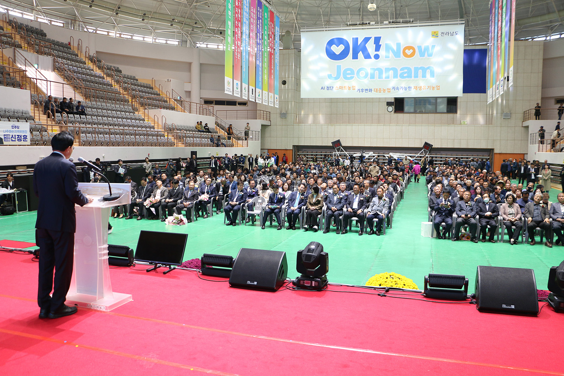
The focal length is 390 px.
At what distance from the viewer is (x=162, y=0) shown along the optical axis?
1073 inches

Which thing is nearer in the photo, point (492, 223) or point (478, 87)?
point (492, 223)

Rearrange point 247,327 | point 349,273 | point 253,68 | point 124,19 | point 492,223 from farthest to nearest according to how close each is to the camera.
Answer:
point 124,19 > point 253,68 > point 492,223 > point 349,273 > point 247,327

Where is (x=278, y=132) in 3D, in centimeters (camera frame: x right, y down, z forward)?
(-33, -468, 3331)

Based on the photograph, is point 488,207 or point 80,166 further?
point 80,166

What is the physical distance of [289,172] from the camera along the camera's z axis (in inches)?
804

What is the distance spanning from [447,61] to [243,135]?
59.8 ft

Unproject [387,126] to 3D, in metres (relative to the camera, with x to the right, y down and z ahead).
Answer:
(8.52, -4.92, 31.73)

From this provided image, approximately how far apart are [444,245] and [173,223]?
7.02 m

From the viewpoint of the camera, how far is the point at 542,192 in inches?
492

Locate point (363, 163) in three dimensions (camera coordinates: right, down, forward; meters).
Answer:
(5.62, -1.70, 27.20)

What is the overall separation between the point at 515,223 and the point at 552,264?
1.96 metres

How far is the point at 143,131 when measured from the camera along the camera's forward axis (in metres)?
20.6

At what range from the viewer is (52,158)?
3.72 metres

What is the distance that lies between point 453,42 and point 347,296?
13.8 meters

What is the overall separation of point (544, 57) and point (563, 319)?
102 feet

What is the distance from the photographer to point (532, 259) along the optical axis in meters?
7.55

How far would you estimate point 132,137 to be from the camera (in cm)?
1920

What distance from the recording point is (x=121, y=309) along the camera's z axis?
4.12 meters

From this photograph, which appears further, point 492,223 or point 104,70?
point 104,70

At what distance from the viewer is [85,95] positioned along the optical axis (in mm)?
21047

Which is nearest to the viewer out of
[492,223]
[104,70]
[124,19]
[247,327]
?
[247,327]

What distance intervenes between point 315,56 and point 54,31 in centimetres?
1832
